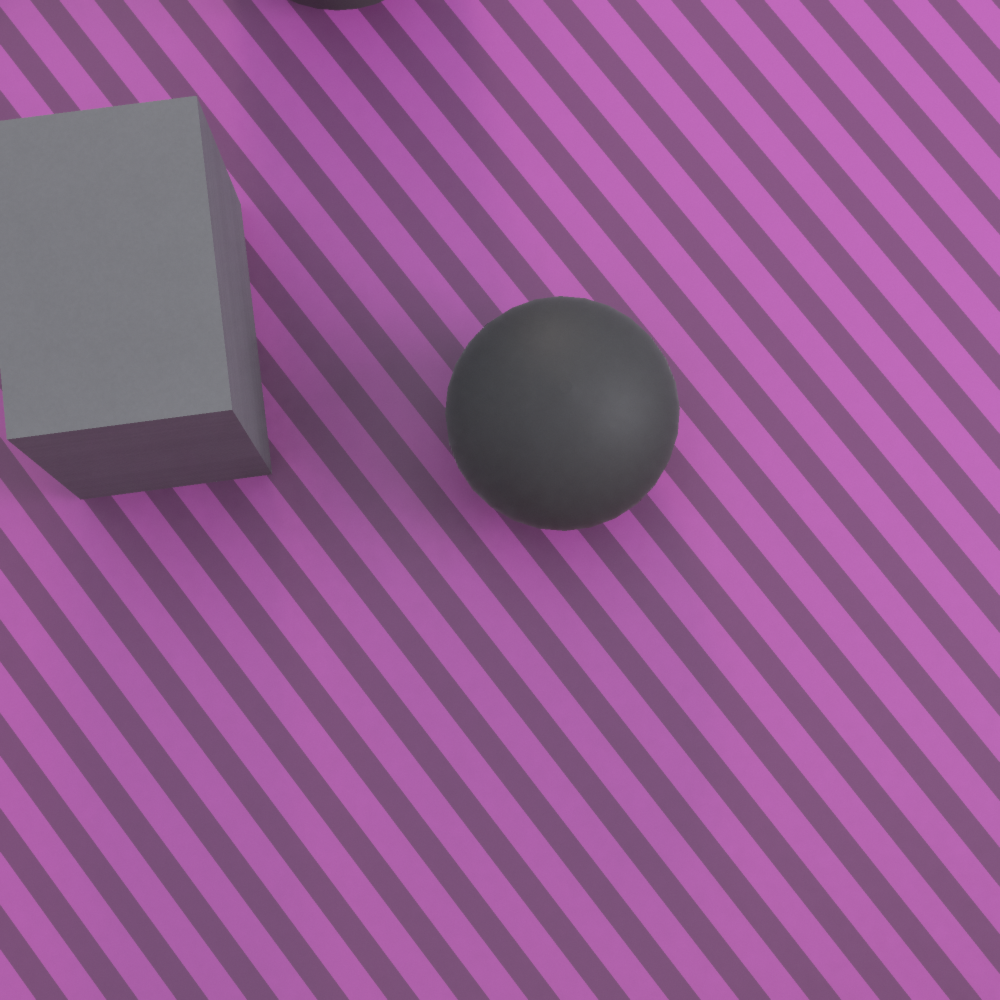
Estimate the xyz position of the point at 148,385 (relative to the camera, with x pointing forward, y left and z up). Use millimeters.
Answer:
(317, 58, 19)

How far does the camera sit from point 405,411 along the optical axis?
0.374 metres

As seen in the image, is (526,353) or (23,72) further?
(23,72)

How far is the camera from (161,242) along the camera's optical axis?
1.055 ft

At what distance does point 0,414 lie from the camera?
37.4 cm

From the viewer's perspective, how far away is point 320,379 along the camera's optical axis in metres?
0.376

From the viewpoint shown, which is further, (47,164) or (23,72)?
(23,72)

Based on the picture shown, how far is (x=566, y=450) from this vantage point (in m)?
0.332

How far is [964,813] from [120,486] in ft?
0.559

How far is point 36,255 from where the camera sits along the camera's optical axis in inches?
12.65

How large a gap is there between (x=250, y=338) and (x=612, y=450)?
77 millimetres

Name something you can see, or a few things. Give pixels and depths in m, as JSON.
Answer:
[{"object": "ball", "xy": [562, 413], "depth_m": 0.331}]

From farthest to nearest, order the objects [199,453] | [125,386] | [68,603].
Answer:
[68,603]
[199,453]
[125,386]

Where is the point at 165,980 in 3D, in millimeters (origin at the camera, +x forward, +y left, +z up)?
(356, 62, -89)

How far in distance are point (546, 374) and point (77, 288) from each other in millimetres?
80

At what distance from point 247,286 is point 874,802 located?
155 mm

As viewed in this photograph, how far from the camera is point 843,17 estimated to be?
0.389 metres

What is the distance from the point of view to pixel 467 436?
341mm
